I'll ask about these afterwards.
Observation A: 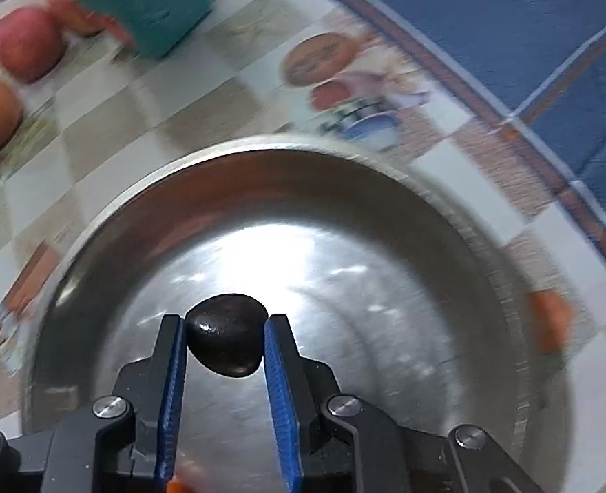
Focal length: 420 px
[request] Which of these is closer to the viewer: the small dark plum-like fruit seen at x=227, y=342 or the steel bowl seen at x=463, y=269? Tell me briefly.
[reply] The small dark plum-like fruit is nearer.
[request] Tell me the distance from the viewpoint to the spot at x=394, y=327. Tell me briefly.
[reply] Close to 7.1 inches.
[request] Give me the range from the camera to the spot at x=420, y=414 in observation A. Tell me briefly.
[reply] Depth: 6.5 inches.
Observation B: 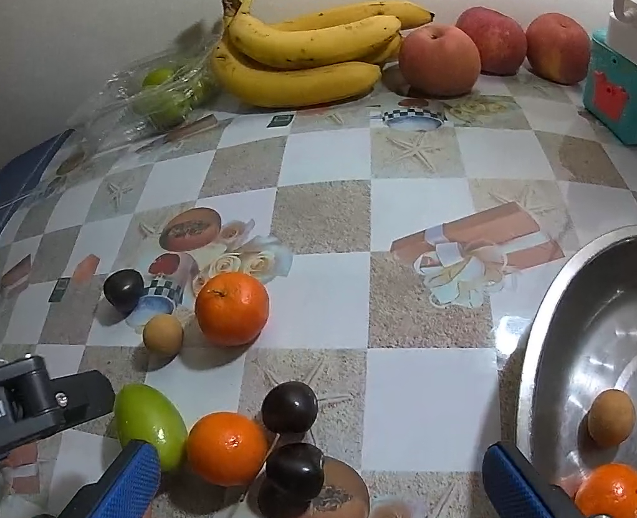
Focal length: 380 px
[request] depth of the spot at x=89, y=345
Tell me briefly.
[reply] Roughly 9.2 inches.
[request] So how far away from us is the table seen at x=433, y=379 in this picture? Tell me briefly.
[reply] The table seen at x=433, y=379 sits about 6.8 inches away.
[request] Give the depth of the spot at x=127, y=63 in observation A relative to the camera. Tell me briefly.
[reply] 11.5 inches.
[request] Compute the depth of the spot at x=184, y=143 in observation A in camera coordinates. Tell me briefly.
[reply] 9.6 inches, roughly.
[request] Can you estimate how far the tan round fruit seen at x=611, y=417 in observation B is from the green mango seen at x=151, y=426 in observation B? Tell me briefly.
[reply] Just about 8.4 inches.
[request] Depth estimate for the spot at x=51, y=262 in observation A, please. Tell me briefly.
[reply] Maybe 9.4 inches.
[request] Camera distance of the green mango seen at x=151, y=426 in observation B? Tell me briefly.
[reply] It's about 6.1 inches away.
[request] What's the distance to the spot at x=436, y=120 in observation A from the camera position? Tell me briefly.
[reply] Roughly 8.3 inches from the viewpoint.
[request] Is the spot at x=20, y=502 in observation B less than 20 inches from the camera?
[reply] yes
